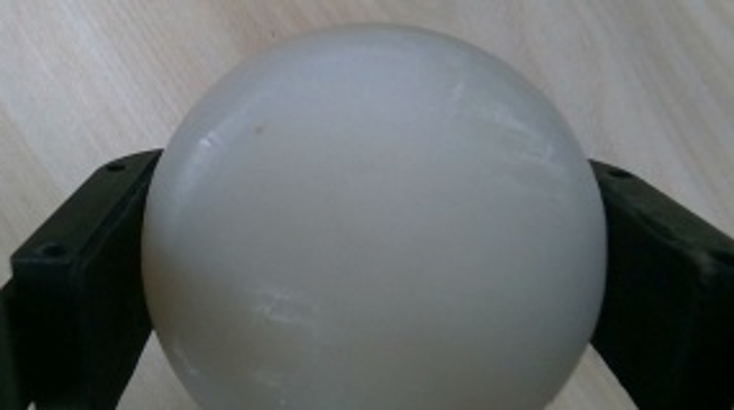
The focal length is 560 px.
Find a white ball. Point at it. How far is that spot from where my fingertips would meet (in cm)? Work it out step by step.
Where the fingertips would meet: at (346, 175), depth: about 11.2 cm
White ball: at (375, 219), depth: about 7.1 cm
Forward = object depth - fingertip depth = 7.1 - 11.2 = -4.1 cm
Right of the fingertips: about 0.1 cm
Down from the fingertips: about 0.3 cm
Total distance = sqrt(forward^2 + right^2 + down^2) = sqrt((-4.1)^2 + 0.1^2 + 0.3^2) = 4.1 cm
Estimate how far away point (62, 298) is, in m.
0.065
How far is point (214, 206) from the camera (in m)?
0.073
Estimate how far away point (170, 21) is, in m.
0.169
